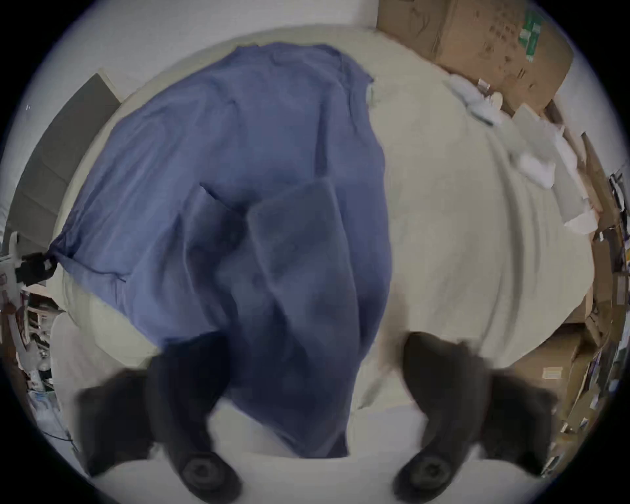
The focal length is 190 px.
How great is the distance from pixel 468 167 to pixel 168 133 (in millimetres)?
393

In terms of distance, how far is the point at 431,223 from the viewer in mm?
141

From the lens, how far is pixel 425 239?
143 millimetres

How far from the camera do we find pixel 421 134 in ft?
0.481

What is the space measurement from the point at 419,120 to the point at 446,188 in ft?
0.312

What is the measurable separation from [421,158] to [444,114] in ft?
0.398

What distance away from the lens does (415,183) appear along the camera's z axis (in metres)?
0.140

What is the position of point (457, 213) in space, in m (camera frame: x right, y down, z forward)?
(0.127, -0.035, 0.133)

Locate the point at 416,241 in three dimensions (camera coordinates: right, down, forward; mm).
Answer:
(87, -10, 144)

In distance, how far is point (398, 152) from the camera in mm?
141

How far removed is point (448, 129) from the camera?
0.495 ft

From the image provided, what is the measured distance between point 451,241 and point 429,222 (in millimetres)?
28

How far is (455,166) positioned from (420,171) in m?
0.047

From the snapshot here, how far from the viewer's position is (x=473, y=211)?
129 mm

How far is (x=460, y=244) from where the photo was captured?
0.138 meters

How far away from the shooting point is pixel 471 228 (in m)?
0.133

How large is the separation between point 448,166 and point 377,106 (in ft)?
0.333

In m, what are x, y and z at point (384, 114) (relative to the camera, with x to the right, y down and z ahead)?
(0.073, -0.146, 0.154)
